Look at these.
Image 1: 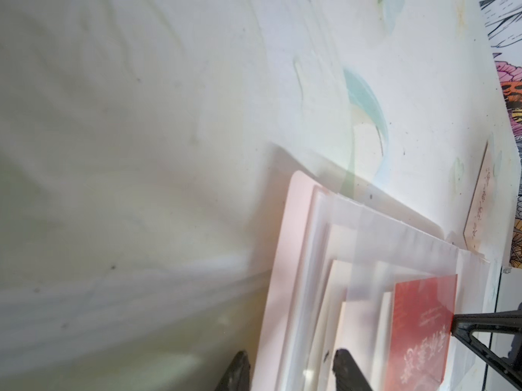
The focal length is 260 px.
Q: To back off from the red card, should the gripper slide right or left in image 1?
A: left
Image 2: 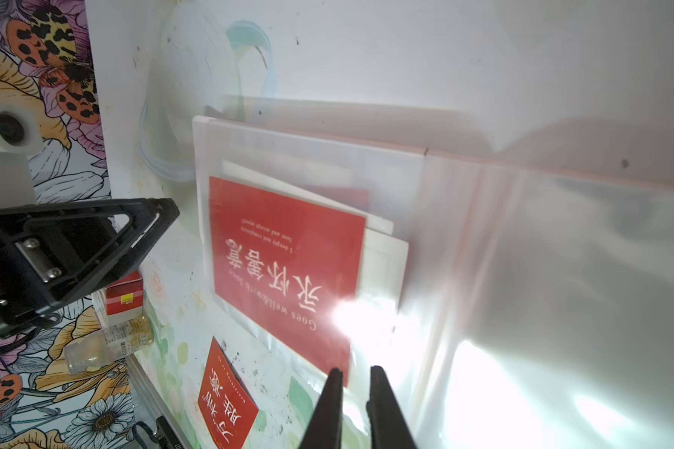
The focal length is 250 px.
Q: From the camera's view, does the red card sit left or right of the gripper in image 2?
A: left
